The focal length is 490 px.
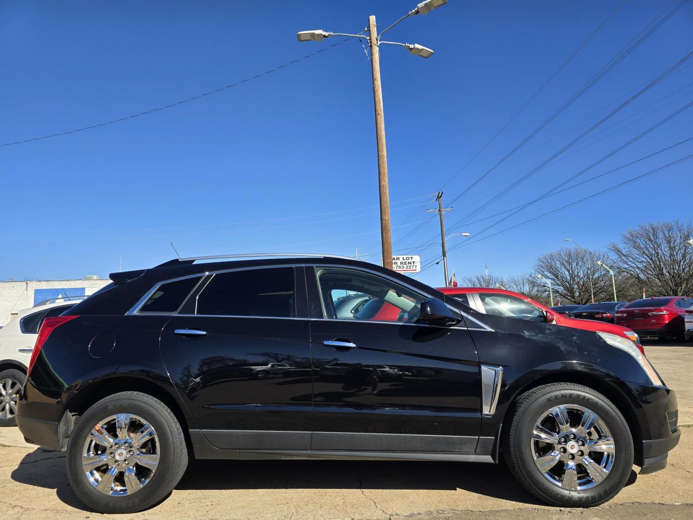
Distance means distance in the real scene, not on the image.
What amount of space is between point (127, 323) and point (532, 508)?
3117 millimetres

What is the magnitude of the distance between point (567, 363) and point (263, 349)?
2110mm

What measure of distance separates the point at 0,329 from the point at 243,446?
5.37 meters

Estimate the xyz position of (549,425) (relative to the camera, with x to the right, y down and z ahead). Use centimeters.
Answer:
(140, 114, 340)

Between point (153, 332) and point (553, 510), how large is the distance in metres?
3.02

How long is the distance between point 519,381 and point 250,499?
6.92 feet

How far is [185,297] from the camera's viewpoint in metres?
3.70

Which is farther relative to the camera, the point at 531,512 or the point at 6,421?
the point at 6,421

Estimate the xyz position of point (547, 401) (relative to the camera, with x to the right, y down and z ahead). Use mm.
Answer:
(1372, 962, 3348)

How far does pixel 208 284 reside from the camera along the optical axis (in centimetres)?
376

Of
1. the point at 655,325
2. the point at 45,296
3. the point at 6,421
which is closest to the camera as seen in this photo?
the point at 6,421

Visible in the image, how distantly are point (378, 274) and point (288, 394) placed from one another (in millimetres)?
1099

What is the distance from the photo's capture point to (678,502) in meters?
3.39

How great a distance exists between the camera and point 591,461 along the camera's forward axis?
3340mm

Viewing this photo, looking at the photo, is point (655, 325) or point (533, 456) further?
point (655, 325)

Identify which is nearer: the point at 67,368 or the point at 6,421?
the point at 67,368

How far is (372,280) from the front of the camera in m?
3.77

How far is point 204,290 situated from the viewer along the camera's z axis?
3732mm

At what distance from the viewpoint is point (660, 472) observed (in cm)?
400

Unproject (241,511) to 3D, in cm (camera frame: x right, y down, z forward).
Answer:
(-72, 172, 337)

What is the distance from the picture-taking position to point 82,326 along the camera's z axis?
3.60 meters

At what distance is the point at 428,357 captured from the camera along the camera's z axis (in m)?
3.41

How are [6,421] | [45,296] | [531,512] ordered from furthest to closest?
1. [45,296]
2. [6,421]
3. [531,512]
